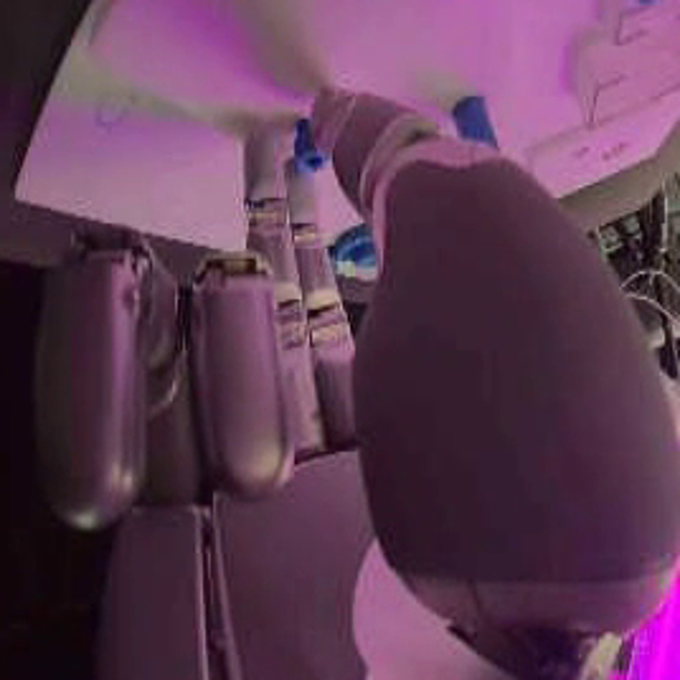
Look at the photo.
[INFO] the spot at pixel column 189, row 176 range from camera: 0.156m
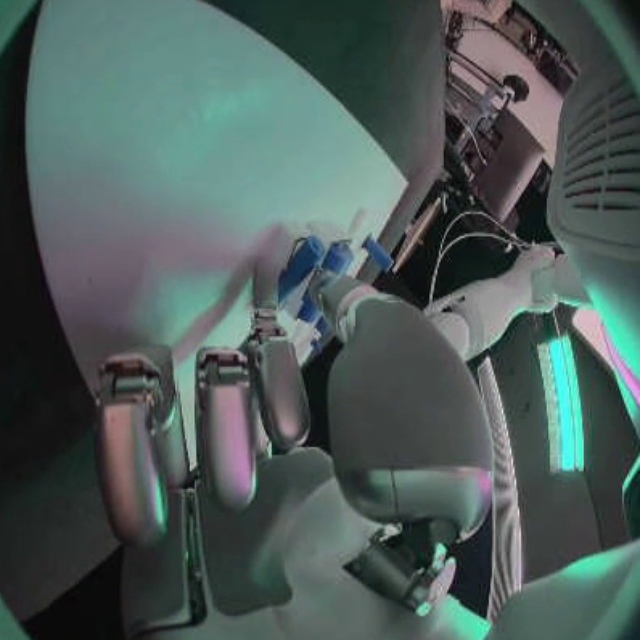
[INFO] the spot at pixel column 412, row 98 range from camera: 0.146m
